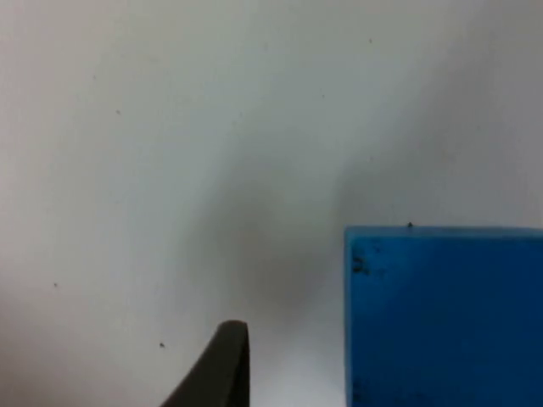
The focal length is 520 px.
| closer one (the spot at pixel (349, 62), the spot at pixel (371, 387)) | The spot at pixel (371, 387) |
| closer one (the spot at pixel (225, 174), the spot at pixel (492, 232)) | The spot at pixel (492, 232) |
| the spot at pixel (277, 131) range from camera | 5.7 inches |
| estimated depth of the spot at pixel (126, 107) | 5.9 inches |
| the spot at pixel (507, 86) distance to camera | 5.5 inches |
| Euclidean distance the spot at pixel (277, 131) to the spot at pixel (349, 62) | 1.1 inches |
